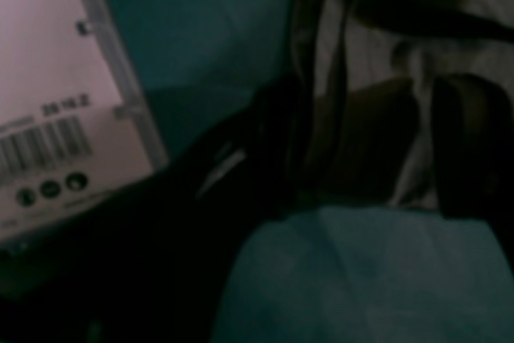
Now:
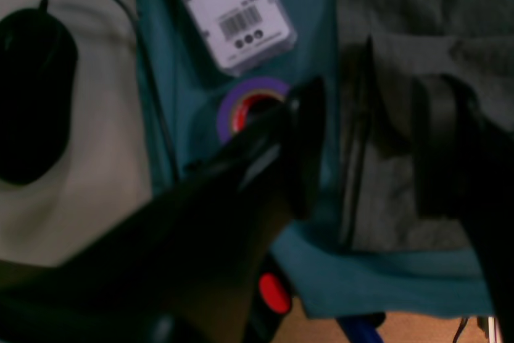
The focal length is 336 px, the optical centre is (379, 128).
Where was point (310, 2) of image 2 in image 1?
[209, 111]
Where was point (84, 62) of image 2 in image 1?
out of view
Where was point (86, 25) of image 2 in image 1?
out of view
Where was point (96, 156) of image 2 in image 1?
out of view
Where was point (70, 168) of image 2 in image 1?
out of view
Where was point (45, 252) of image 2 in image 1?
out of view
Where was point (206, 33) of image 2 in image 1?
out of view
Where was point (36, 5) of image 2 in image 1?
out of view
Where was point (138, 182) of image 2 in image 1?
out of view
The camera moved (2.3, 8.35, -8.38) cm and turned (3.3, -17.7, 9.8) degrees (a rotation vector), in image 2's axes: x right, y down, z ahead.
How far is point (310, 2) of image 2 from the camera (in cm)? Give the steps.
Match in image 1: (209, 111)
Lens distortion: small
Corrected for the turn = (209, 111) rotated by (-3.3, 17.7, -9.8) degrees = (326, 149)
Shift in y = 149 - 2 = 147 px
Pixels from centre = 149 - 128 = 21 px
Depth = (focal length * move down - pixels from centre * move ahead) / shift = (336 * 8.35 - 21 * (-8.38)) / 147 = (2805.6 - (-175.98)) / 147 = 2981.58 / 147 = 20.3 cm
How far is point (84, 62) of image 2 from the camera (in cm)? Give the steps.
Match in image 1: out of view, so can't triangulate
Depth: about 21.4 cm
